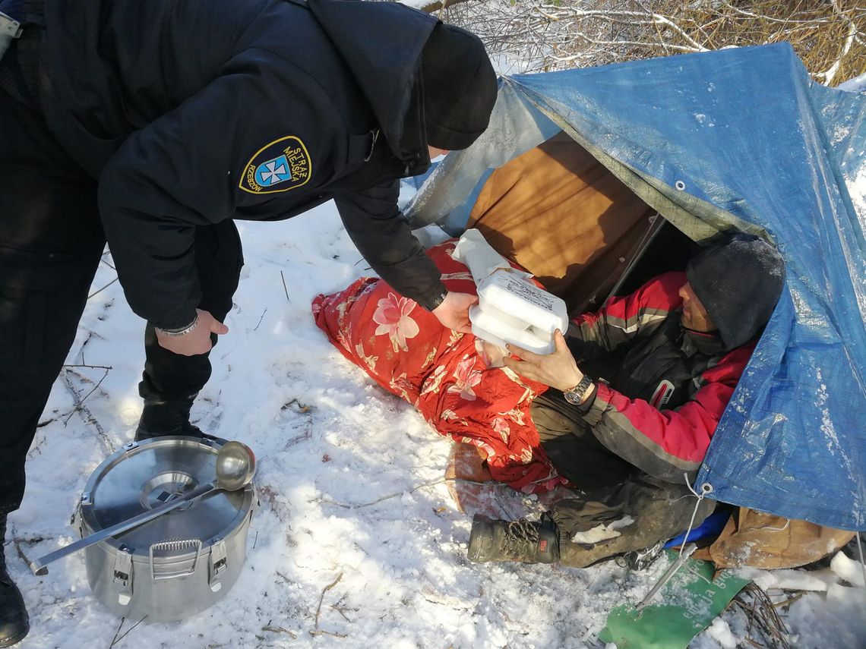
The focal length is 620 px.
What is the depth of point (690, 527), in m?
1.85
